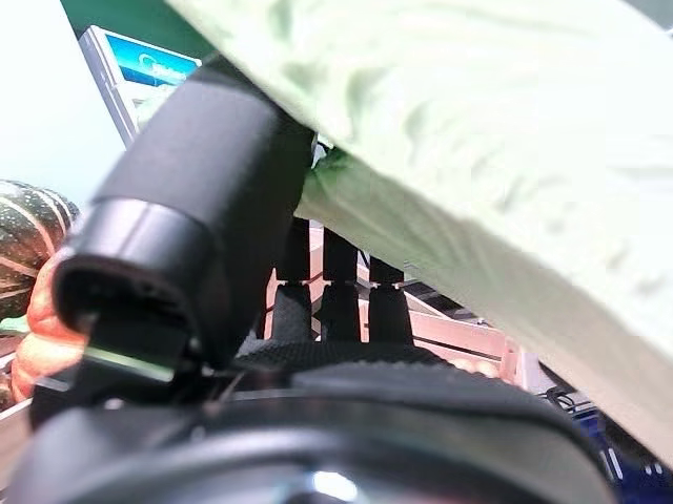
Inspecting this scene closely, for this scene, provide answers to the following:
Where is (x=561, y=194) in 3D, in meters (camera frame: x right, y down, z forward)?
(0.057, -0.013, 0.072)

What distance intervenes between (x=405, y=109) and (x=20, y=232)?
1.639 ft

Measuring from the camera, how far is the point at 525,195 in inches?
2.87

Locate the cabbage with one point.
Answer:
(505, 158)

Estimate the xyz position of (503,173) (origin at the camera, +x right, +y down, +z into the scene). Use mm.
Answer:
(45, -18, 73)

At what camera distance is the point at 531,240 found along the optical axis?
0.238 ft

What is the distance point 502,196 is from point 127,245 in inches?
3.02

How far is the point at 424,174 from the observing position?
74 mm

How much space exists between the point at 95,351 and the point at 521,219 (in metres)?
0.089

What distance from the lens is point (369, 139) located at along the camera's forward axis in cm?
7.3

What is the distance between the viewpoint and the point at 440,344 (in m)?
0.730

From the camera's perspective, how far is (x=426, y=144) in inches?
2.92

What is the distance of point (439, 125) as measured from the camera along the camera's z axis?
0.244ft

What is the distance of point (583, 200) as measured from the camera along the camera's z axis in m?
0.071
